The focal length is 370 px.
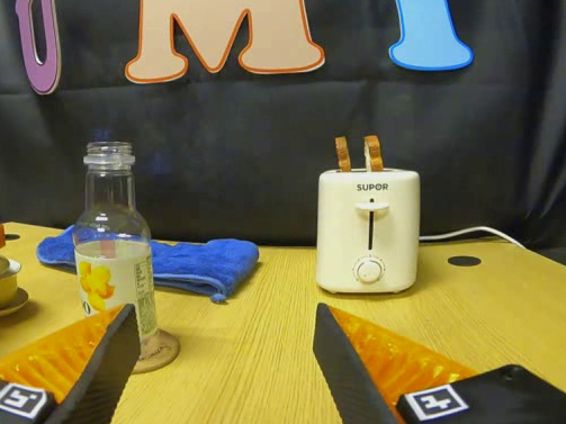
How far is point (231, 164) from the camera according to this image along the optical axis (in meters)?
0.67

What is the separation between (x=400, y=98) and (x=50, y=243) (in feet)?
2.26

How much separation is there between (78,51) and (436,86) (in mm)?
757

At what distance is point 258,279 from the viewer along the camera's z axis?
53.5 cm

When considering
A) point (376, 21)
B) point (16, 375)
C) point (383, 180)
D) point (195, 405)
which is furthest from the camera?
point (376, 21)

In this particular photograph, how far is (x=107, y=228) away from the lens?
255 mm

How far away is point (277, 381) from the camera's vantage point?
0.27 m

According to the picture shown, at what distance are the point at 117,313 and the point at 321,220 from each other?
0.36 m

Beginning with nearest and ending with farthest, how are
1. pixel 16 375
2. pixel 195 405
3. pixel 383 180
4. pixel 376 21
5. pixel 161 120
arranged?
pixel 16 375, pixel 195 405, pixel 383 180, pixel 376 21, pixel 161 120

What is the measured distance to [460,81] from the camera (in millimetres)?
588

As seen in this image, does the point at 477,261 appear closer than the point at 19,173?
Yes

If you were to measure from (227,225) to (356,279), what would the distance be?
1.113 feet

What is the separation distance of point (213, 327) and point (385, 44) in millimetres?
601

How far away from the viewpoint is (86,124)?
0.67 m

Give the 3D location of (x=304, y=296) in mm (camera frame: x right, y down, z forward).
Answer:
(30, 128, 470)

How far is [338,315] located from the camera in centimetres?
14.8

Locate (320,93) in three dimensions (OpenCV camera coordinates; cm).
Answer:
(7.2, -24.0, 62.0)

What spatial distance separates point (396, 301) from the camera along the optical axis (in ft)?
1.43

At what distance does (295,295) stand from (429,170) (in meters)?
0.37

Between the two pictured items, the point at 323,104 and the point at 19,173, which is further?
the point at 19,173

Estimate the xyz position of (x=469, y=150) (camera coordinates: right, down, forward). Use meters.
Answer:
(0.362, -0.119, 0.619)

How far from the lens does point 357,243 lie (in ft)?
1.44

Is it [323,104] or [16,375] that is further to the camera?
[323,104]
